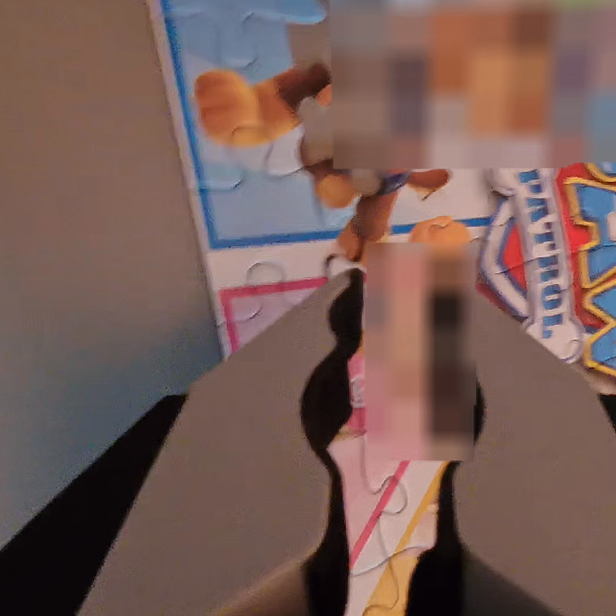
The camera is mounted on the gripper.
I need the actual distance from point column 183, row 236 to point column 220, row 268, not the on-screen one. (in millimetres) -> 12 mm.
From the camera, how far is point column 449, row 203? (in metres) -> 0.191 m.
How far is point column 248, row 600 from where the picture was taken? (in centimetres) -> 6.6 cm.
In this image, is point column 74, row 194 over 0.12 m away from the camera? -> Yes.
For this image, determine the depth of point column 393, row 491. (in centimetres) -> 18.3 cm.
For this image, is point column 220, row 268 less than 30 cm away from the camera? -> Yes.
